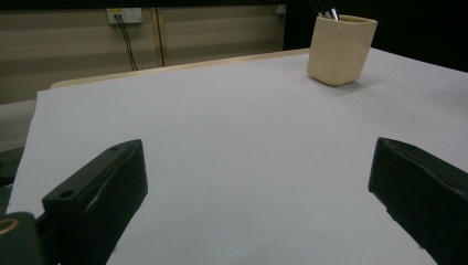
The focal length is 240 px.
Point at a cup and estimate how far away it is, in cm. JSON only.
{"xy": [341, 38], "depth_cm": 38.7}
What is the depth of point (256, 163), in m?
0.255
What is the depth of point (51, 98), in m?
0.362
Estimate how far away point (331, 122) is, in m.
0.331
